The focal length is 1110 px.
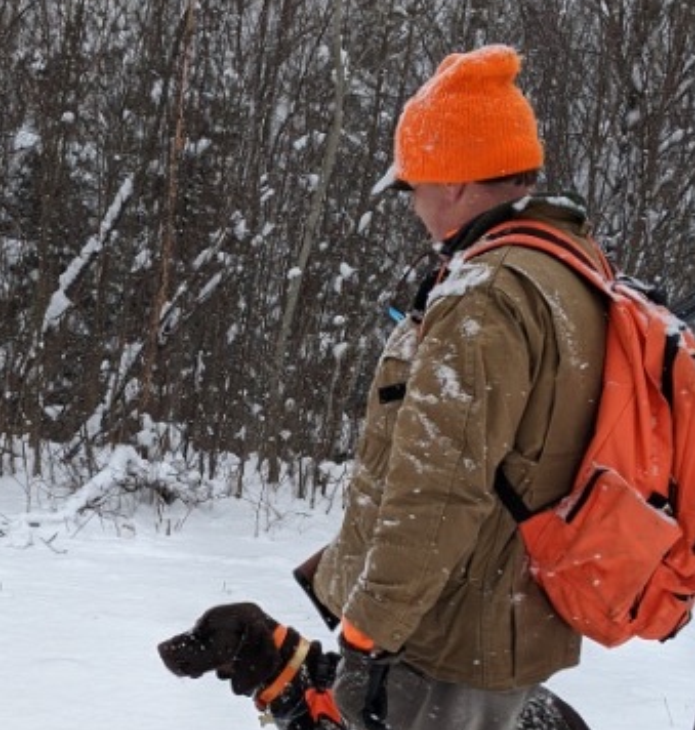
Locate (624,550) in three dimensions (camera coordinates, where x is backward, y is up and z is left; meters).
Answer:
(-1.91, -0.31, -0.46)

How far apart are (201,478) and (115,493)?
3.13 ft

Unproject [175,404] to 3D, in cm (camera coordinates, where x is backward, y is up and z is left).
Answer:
(-918, -33, 143)

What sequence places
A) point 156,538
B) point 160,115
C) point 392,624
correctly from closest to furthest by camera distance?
point 392,624
point 156,538
point 160,115

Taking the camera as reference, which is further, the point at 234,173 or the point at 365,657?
the point at 234,173

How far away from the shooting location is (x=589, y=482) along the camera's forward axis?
1931 millimetres

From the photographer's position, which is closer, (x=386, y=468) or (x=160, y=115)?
(x=386, y=468)

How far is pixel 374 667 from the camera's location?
1919 millimetres

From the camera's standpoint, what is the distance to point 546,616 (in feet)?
6.71

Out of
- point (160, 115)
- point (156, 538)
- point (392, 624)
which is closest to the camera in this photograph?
point (392, 624)

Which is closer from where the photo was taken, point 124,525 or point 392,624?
point 392,624

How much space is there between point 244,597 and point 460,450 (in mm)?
3999

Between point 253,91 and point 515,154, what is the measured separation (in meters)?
7.30

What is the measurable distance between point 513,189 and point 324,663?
1532mm

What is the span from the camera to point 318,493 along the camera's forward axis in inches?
358

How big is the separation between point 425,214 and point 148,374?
20.6 ft

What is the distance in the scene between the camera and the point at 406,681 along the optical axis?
6.61ft

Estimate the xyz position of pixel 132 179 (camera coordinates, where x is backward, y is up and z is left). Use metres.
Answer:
(-8.37, 1.40, 1.63)

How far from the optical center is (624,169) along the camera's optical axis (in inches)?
341

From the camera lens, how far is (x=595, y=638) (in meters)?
2.03

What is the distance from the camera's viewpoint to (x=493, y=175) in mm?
2135

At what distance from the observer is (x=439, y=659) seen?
1.99m

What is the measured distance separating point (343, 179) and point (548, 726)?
307 inches
